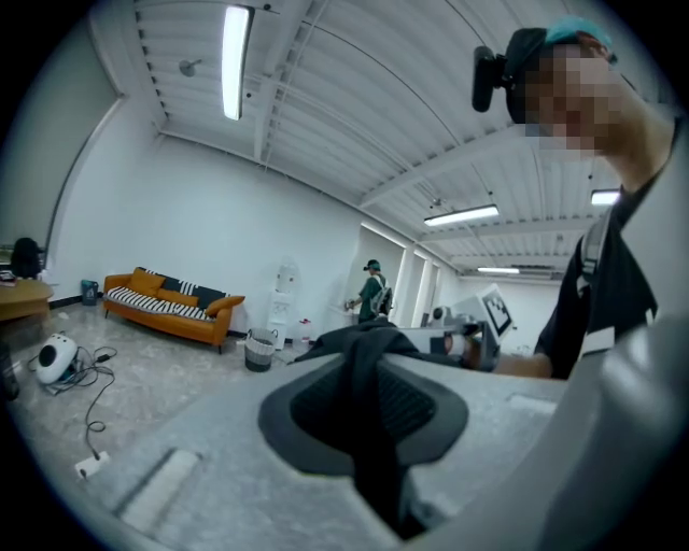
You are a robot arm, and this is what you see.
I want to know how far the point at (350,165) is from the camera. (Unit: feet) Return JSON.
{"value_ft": 7.1}
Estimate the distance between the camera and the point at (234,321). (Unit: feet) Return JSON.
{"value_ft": 6.8}
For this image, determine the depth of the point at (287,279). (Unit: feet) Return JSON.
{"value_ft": 7.5}
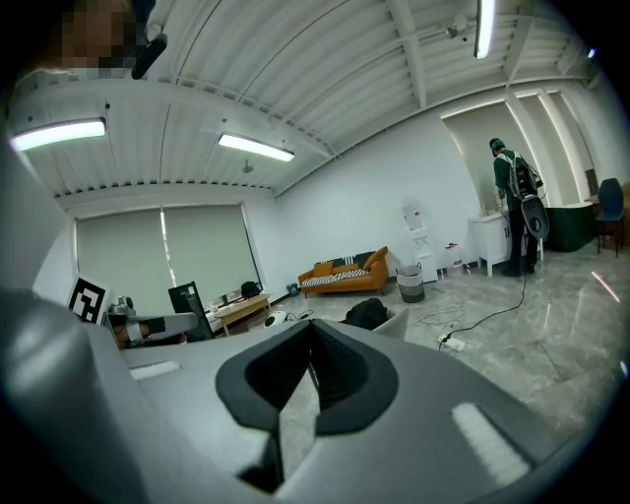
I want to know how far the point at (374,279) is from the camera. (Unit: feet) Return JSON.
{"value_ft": 7.0}
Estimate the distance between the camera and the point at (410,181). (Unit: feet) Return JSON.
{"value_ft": 6.9}
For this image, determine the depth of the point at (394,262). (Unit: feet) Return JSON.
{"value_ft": 8.2}
